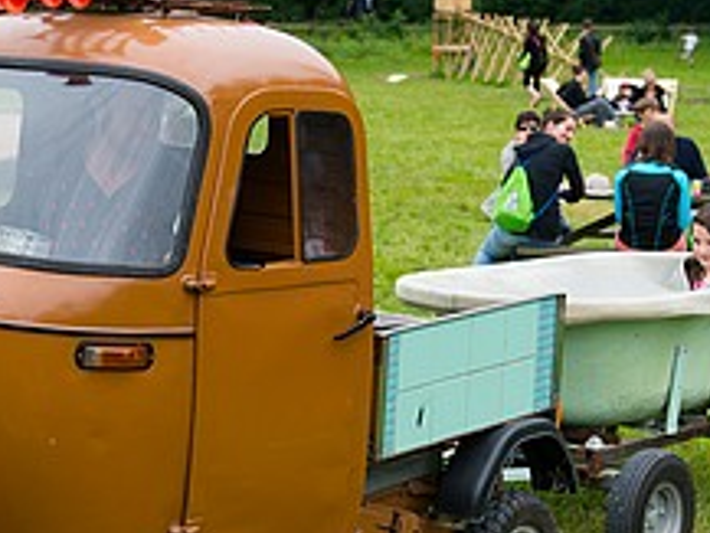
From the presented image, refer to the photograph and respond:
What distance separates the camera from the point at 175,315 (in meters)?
5.36

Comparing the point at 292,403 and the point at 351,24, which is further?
the point at 351,24

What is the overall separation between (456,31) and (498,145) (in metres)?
18.9

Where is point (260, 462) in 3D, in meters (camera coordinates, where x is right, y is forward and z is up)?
(-0.30, 5.65, -0.62)

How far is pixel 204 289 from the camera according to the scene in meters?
5.41

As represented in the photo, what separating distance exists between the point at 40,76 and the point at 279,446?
142cm

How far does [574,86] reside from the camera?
26009mm

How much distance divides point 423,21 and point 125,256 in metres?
62.3

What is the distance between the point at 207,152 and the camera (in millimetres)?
5543

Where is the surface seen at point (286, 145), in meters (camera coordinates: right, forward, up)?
(-0.23, 5.92, 0.40)

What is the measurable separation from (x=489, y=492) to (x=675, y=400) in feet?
5.15

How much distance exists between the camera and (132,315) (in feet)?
17.4

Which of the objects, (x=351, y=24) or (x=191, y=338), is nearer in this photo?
(x=191, y=338)

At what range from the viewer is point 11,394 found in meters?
5.28

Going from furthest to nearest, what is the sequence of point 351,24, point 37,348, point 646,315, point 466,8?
point 351,24 → point 466,8 → point 646,315 → point 37,348

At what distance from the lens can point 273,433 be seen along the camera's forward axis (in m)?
5.68

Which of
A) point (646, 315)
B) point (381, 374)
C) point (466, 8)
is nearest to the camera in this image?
point (381, 374)

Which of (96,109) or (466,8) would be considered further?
(466,8)

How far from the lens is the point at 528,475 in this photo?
7.19 metres

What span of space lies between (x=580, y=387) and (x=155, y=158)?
8.53ft

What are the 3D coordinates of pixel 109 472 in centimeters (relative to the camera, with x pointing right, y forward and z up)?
(-73, 530, -62)

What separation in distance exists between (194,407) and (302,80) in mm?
1220

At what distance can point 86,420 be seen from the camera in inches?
207
